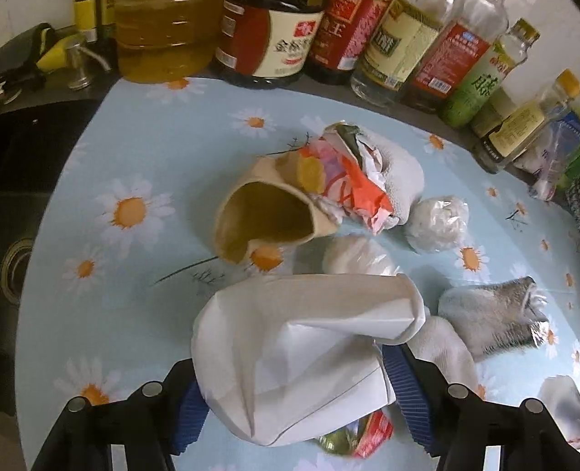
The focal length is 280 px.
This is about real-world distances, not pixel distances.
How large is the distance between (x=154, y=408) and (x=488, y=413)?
97mm

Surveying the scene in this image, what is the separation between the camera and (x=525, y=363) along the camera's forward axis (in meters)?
0.21

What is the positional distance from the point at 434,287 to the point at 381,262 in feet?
0.29

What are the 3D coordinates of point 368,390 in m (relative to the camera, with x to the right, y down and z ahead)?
(0.033, 0.066, 0.103)

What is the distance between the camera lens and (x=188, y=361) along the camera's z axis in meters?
0.09

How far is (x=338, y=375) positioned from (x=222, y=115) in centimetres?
23.4

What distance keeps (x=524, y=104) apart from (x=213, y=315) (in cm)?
40.3

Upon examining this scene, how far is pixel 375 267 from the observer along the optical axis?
0.17m

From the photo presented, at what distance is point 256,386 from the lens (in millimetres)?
85

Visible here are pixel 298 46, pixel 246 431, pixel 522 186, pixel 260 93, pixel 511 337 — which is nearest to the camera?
pixel 246 431

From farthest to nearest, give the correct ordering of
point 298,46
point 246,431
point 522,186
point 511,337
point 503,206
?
point 522,186 → point 503,206 → point 298,46 → point 511,337 → point 246,431

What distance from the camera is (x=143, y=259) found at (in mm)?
172

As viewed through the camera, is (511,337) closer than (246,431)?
No

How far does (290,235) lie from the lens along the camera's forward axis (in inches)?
5.47

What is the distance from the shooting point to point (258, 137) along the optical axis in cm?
23.7

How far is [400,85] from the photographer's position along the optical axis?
0.876 feet

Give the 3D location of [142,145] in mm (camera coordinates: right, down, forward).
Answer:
(-125, -78, 208)

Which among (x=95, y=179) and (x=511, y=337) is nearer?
(x=511, y=337)

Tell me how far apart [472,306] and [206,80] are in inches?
12.75

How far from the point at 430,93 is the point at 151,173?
330mm

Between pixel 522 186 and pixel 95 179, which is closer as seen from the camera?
pixel 95 179

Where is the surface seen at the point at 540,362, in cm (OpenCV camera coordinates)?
(30.7, 14.7, 21.4)

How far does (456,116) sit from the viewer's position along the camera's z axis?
318 millimetres
